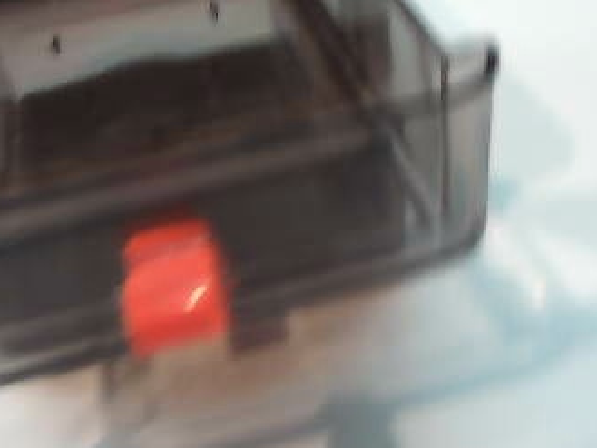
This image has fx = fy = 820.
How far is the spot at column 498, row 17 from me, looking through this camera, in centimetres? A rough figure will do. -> approx. 38 cm
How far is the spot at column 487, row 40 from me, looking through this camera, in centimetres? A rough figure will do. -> approx. 37 cm
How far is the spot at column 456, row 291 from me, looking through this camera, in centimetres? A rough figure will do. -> approx. 25 cm
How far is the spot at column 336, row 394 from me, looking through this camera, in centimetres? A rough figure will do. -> approx. 22 cm
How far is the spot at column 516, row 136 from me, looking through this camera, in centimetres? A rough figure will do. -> approx. 31 cm
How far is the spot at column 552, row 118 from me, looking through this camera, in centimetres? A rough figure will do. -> approx. 31 cm
